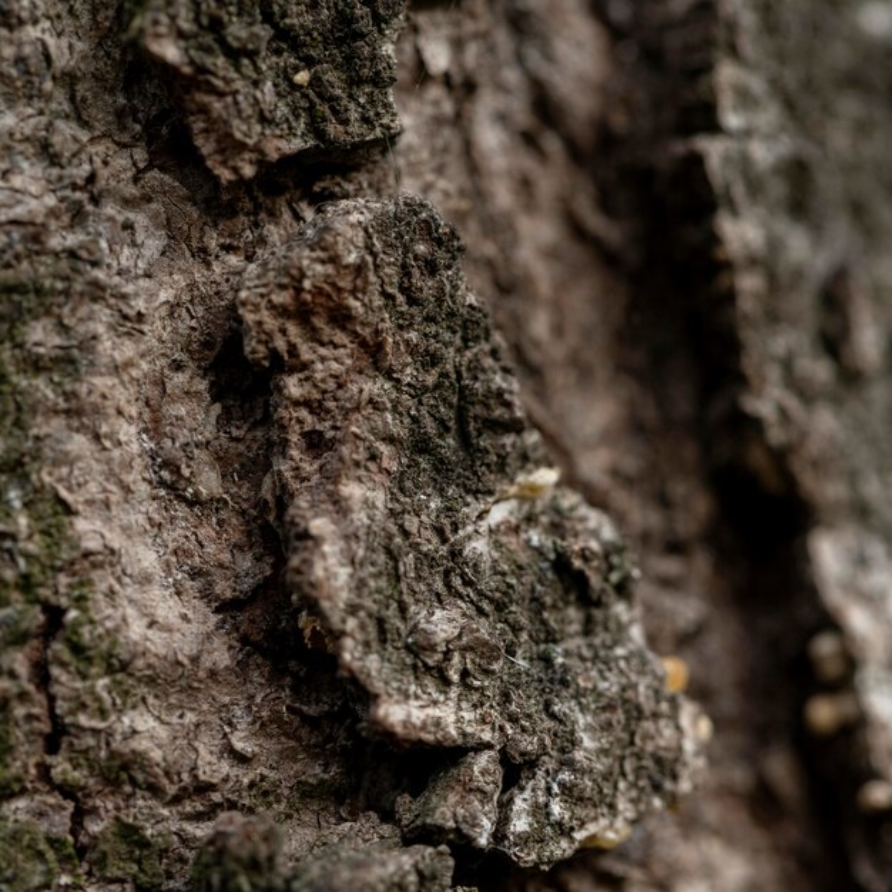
Query: To grasp the loose bark piece near column 450, row 533, what opening width is needed? Tell me briefly.
Result: 2.1 centimetres wide.
Query: Report the depth value at the loose bark piece near column 450, row 533. Tell me briefly.
Result: Close to 11.1 centimetres.
